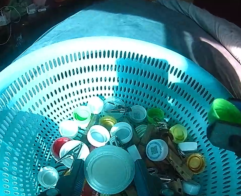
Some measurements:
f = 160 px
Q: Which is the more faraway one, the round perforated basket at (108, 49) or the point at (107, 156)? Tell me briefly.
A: Farther: the round perforated basket at (108, 49)
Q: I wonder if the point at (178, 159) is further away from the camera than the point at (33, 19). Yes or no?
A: No.
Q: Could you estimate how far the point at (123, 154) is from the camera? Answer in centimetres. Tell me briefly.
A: Somewhere near 11.8cm.
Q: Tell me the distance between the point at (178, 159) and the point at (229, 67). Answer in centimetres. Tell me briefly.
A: ~52.6cm
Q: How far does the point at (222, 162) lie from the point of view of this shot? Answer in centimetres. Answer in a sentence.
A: I'd estimate 16.6cm.
